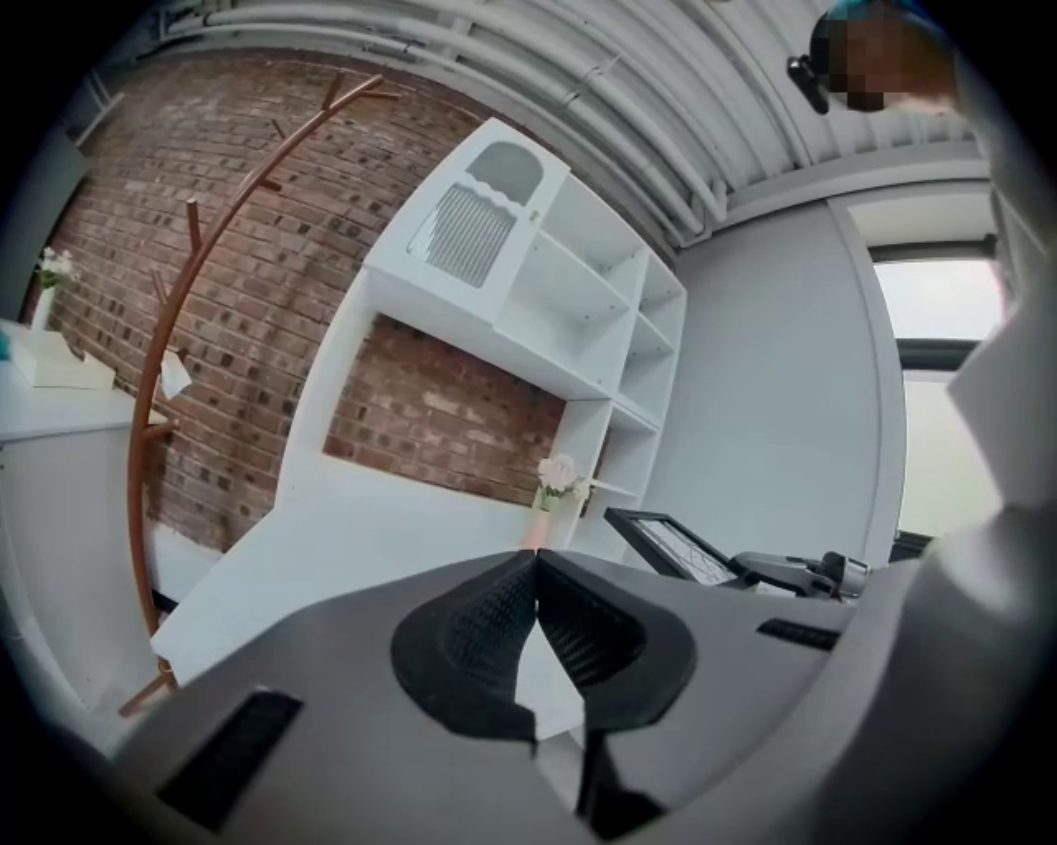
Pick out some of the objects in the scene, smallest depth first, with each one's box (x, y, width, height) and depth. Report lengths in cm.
- black framed picture: [604, 508, 141, 78], 23.1 cm
- white shelf cabinet: [365, 120, 320, 441], 51.7 cm
- white cabinet: [154, 120, 531, 616], 51.7 cm
- white flower vase: [522, 508, 30, 42], 67.0 cm

